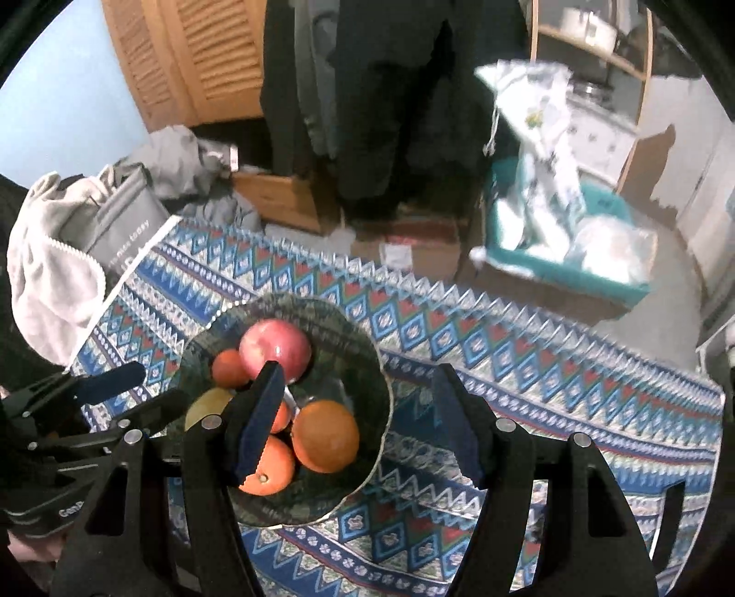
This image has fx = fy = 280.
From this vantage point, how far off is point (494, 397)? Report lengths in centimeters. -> Around 24.4 centimeters.
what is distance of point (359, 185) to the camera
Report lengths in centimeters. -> Around 49.2 centimeters.
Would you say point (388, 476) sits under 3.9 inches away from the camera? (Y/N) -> N.
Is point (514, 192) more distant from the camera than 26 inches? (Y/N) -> N.
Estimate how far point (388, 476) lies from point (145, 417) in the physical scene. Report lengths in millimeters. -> Around 203 millimeters.
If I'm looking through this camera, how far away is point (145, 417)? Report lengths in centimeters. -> Around 10.6 centimeters.
